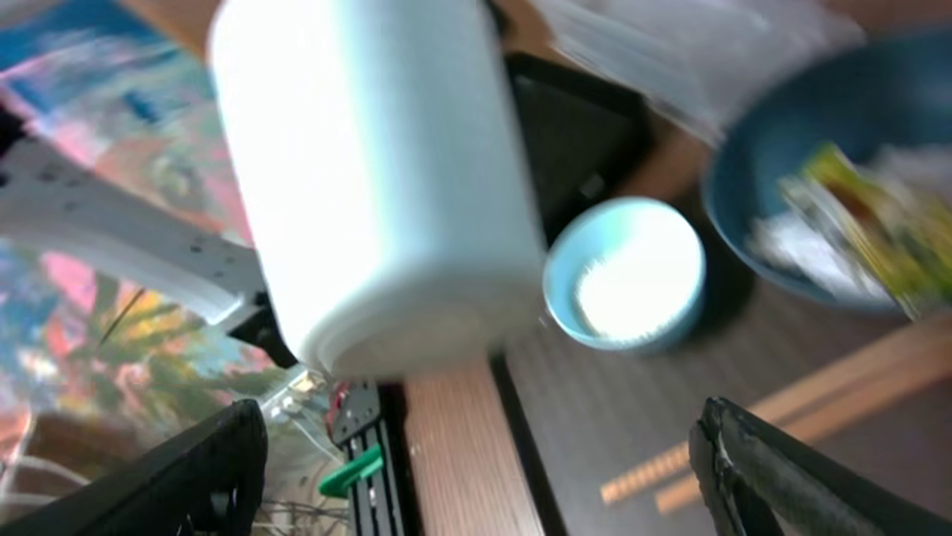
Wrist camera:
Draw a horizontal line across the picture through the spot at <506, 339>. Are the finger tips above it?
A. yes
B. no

B.

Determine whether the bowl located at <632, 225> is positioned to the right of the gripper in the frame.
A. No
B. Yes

B.

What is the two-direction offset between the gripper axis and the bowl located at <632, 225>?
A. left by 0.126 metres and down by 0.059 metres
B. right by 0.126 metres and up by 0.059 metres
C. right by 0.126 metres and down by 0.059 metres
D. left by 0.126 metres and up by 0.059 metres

C.

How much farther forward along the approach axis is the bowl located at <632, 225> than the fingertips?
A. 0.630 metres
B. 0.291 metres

B.

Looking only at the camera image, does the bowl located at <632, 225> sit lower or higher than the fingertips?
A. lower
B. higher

B.

